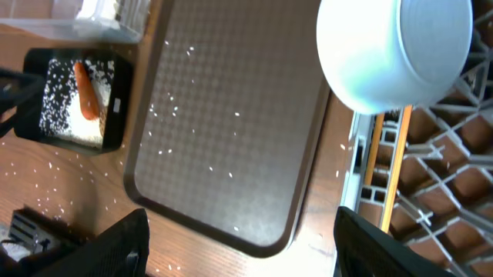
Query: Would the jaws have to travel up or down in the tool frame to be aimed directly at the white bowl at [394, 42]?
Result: up
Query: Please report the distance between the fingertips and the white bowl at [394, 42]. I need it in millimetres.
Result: 142 mm
